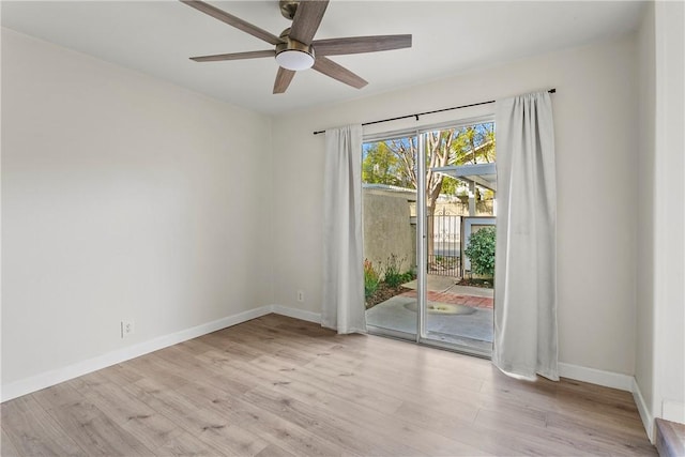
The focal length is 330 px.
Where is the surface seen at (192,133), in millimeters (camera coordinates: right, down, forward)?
(-1567, -993, 3459)

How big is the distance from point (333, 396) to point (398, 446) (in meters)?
0.64

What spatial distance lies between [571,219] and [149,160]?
3662 millimetres

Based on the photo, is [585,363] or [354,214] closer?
[585,363]

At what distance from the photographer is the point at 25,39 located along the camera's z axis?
7.78ft

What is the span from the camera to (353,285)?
3656 millimetres

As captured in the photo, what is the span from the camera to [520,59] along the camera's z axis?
2717mm

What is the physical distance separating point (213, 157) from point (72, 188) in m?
1.36

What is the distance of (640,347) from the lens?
221cm

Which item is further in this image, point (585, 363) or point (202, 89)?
point (202, 89)

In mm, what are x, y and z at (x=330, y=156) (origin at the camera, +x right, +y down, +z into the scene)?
(-139, -812, 3756)

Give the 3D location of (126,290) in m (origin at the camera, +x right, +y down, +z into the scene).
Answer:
(-1.92, 0.55, 2.96)

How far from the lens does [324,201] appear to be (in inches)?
150

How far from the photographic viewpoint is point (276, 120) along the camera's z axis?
4340 mm

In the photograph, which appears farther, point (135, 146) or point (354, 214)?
point (354, 214)

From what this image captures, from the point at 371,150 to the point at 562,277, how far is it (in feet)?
7.10

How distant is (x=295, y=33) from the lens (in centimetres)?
176

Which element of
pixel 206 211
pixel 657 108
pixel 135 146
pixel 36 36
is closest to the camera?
pixel 657 108

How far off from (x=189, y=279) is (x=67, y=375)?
3.95 ft

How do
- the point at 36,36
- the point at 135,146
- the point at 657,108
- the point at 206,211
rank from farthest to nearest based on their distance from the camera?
the point at 206,211 > the point at 135,146 > the point at 36,36 > the point at 657,108

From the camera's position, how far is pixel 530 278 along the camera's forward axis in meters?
2.62

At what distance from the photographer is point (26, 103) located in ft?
7.82

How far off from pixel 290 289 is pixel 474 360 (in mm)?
2295
